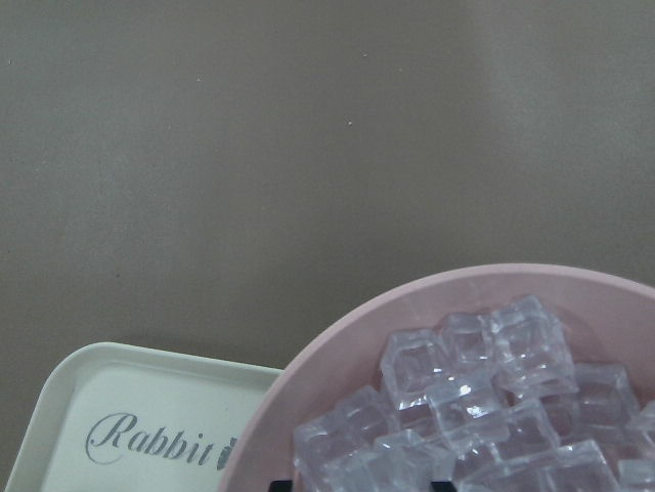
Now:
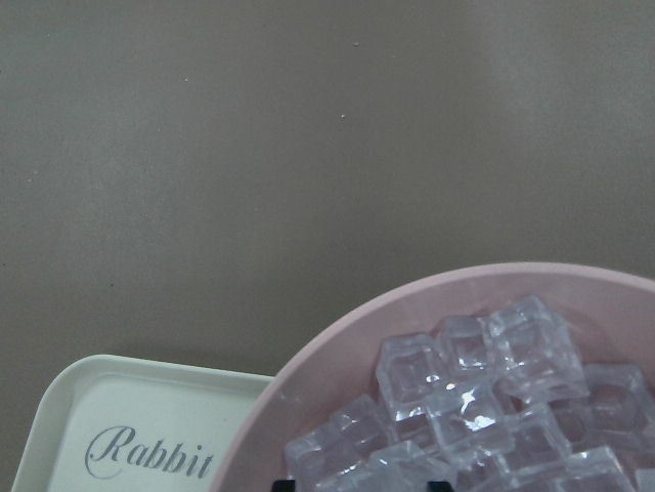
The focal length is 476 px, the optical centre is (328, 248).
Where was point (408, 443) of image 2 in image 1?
[409, 431]
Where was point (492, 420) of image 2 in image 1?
[490, 410]
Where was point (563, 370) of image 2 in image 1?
[557, 364]
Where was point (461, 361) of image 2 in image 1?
[462, 355]
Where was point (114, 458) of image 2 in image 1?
[114, 444]
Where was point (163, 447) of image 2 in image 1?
[164, 434]
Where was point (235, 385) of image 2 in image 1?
[238, 377]
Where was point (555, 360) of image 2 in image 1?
[551, 353]
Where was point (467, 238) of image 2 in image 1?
[465, 244]
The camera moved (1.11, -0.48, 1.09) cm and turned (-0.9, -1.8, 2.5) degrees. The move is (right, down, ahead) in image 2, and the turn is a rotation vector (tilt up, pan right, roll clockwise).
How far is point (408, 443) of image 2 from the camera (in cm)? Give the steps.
Same point in image 1: (409, 431)
Lens distortion: small
With the camera's turn undone = (409, 431) rotated by (0.9, 1.8, -2.5) degrees = (432, 420)
Parallax in x = 432 - 408 = 24 px
Pixels from centre = 432 - 328 = 104 px
Depth = (focal length · move right - pixels from centre · move ahead) / parallax = (476 · 1.11 - 104 · 1.09) / 24 = (528.36 - 113.36) / 24 = 415 / 24 = 17.3 cm
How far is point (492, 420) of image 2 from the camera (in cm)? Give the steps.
Same point in image 1: (490, 410)
Lens distortion: small
With the camera's turn undone = (490, 410) rotated by (0.9, 1.8, -2.5) degrees = (513, 396)
Parallax in y = 396 - 420 = -24 px
Pixels from centre = 396 - 248 = 148 px
Depth = (focal length · move down - pixels from centre · move ahead) / parallax = (476 · (-0.48) - 148 · 1.09) / (-24) = (-228.48 - 161.32) / (-24) = -389.8 / (-24) = 16.2 cm
